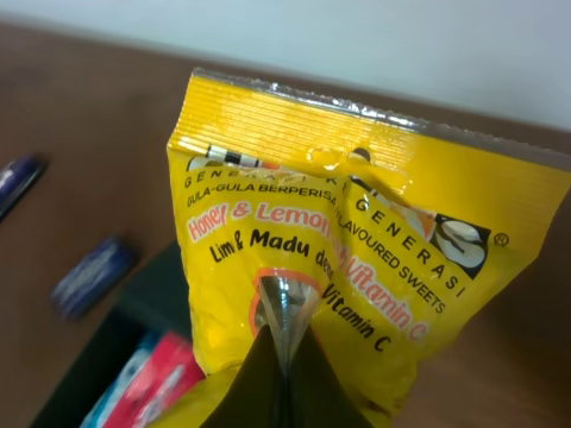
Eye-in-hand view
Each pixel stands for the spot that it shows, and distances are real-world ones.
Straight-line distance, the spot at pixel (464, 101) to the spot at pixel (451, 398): 31.7 cm.
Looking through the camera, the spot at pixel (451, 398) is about 30.3 cm away.
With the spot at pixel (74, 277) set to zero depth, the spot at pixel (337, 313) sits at -28.0 cm.
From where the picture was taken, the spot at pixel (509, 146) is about 10.4 cm away.
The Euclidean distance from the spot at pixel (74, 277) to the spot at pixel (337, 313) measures 36.0 cm.
